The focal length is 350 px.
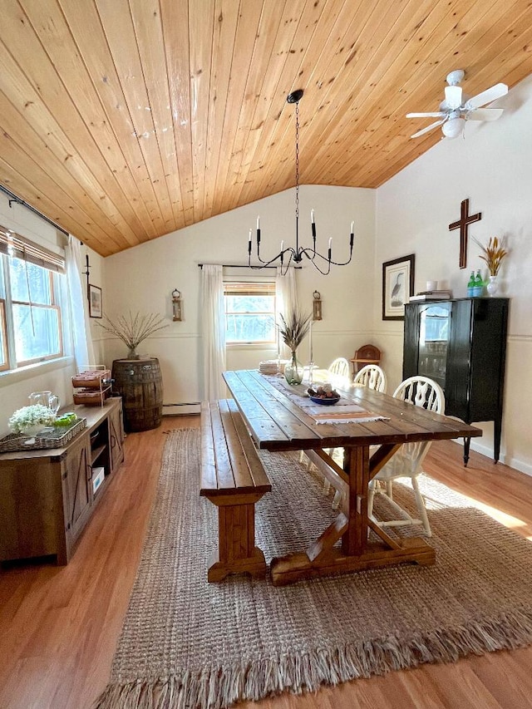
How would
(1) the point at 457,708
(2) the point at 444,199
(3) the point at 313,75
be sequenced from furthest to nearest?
(2) the point at 444,199, (3) the point at 313,75, (1) the point at 457,708

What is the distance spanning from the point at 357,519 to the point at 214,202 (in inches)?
140

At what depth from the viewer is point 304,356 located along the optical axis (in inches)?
193

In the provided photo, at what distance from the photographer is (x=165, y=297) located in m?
4.53

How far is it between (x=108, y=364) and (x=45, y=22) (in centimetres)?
369

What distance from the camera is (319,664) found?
126 cm

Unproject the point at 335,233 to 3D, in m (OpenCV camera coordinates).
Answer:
(0.97, -1.70, 4.84)

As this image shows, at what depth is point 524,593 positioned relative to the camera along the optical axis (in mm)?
1574

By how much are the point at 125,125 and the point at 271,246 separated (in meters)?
2.92

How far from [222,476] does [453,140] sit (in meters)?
3.90

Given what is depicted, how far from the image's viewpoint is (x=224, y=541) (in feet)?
5.53

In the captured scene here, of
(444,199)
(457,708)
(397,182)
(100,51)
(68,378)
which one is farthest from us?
(397,182)

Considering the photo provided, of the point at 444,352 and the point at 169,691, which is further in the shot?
the point at 444,352

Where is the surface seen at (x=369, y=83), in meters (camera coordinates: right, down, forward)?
(0.74, -1.94, 2.48)

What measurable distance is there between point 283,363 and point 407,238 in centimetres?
227

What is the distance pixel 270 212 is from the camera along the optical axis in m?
4.64

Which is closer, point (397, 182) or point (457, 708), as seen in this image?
point (457, 708)

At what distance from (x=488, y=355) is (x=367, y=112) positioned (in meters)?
2.30

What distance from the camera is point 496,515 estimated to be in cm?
222

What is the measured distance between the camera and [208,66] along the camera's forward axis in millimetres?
1720

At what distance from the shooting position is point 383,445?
1.80 metres

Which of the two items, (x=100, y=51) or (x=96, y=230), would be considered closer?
(x=100, y=51)

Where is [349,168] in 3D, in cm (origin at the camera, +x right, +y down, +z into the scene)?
(102, -227, 421)
